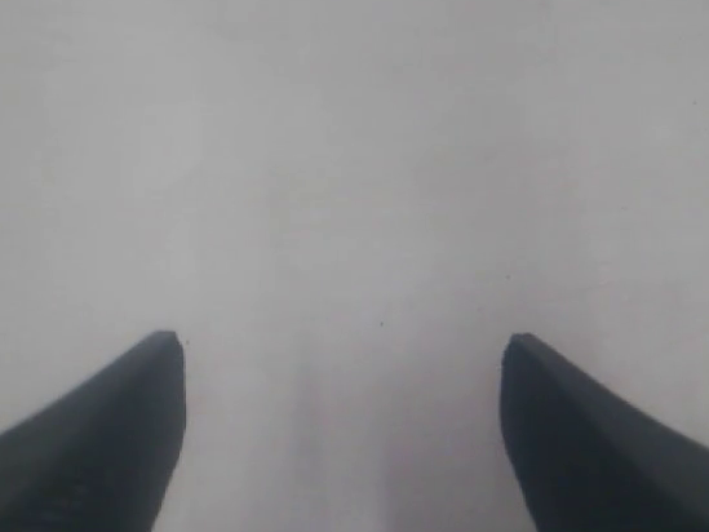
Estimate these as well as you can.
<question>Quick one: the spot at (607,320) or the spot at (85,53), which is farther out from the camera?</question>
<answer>spot at (85,53)</answer>
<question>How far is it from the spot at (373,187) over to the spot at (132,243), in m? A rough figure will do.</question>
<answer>0.09</answer>
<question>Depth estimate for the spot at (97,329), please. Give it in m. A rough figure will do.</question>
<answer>0.24</answer>
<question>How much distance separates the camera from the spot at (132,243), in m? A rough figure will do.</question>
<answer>0.24</answer>
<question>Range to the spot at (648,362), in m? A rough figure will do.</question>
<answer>0.22</answer>
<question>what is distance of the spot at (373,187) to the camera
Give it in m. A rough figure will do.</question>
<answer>0.24</answer>
